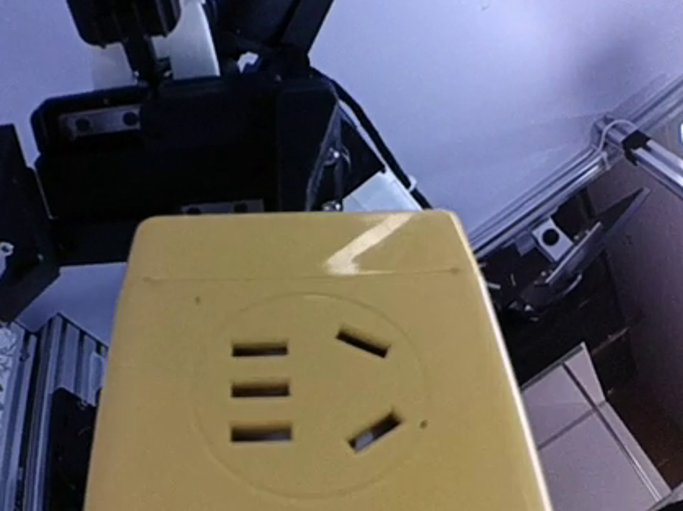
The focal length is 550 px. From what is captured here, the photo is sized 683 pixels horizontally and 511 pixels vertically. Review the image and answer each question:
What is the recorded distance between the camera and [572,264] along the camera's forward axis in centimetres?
66.2

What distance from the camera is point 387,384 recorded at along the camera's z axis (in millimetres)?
72

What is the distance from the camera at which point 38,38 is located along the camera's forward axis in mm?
440

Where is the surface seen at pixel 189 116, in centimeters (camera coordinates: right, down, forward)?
(-5.5, -5.0, 19.2)

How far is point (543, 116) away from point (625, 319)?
17.055 ft

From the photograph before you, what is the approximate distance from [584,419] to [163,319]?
4086mm

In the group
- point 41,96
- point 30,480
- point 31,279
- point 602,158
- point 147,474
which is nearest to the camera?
point 147,474

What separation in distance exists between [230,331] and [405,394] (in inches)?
1.00

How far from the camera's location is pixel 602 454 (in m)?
3.301

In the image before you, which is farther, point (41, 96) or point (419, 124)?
point (419, 124)

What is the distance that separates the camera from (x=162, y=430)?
0.213 feet

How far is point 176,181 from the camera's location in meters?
0.209

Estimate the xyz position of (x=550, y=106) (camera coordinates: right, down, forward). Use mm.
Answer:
(270, -188, 664)

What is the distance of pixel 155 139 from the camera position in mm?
194

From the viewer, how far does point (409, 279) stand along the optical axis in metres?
0.084

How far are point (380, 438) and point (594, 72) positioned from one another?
0.716 m

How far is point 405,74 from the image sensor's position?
585 mm

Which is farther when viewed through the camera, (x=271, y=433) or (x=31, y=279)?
(x=31, y=279)

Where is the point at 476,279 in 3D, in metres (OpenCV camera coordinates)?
(0.021, 0.004, 0.086)

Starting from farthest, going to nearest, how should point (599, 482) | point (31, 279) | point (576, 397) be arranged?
point (576, 397)
point (599, 482)
point (31, 279)

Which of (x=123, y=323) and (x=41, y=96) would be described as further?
(x=41, y=96)

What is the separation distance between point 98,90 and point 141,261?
147 mm

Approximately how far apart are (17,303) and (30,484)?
38.8 cm
